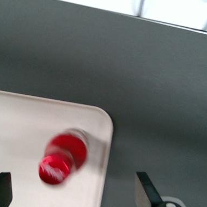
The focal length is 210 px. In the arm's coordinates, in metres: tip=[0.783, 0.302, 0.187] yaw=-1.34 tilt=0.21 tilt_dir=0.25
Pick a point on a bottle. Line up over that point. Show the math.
Bottle: pixel (56, 168)
Spot straight below the gripper: (75, 162)
Gap right in the picture: about -0.016 m
Gap up in the picture: about -0.001 m
Picture right, in the arm's axes = (cos(yaw), sin(yaw)) = (cos(-1.34), sin(-1.34)) = (0.229, -0.973)
Picture up, in the arm's axes = (-sin(yaw), cos(yaw)) = (0.973, 0.229)
Move = gap right * picture right + gap up * picture up = -0.016 * (0.229, -0.973) + (-0.001) * (0.973, 0.229) = (-0.005, 0.015) m
New position = tip + move = (0.783, 0.302) + (-0.005, 0.015) = (0.778, 0.317) m
Length of the move = sqrt((-0.005)^2 + 0.015^2) = 0.016 m
Lined up before the move (within 0.02 m)? 0.016 < 0.02, so yes
